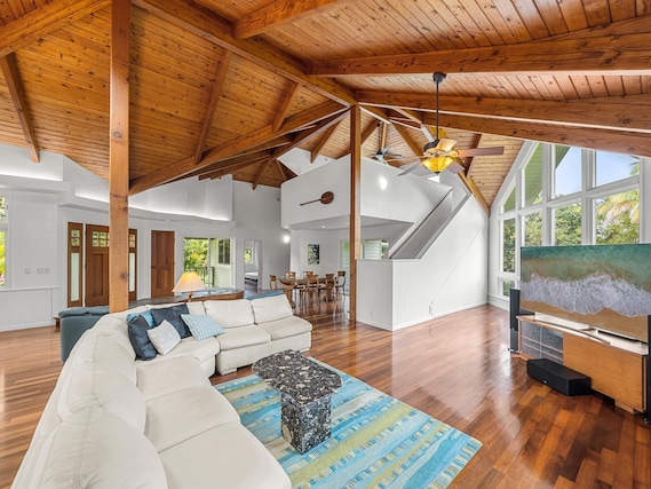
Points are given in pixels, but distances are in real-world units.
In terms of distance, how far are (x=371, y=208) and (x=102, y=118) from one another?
546 centimetres

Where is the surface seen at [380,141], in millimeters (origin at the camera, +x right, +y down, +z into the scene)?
(1847, -3426, 9364)

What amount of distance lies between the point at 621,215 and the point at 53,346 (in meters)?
9.09

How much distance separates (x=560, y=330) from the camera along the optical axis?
3.31 meters

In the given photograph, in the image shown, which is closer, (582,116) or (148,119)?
(582,116)

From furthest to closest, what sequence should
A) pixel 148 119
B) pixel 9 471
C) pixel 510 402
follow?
pixel 148 119 > pixel 510 402 > pixel 9 471

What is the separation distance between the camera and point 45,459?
1052 millimetres

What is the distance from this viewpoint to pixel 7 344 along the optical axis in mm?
4783

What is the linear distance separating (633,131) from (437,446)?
12.1ft

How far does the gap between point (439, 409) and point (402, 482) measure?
1.02m

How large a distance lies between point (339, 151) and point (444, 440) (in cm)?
923

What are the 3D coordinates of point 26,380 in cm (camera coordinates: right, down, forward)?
(-348, 159, 347)

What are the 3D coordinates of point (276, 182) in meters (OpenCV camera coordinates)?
(-1.99, -2.54, 11.77)

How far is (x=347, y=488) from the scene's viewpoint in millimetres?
1832

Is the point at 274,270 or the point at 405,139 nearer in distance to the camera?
the point at 405,139

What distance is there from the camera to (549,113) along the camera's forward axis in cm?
322

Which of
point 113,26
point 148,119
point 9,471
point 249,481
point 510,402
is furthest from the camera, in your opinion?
point 148,119

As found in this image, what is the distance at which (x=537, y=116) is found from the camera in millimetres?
3313

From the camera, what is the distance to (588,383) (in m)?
2.93

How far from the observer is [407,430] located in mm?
2387

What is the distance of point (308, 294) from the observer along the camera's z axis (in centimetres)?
842

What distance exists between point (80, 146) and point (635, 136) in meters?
8.84

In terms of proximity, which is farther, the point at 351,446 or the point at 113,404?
the point at 351,446
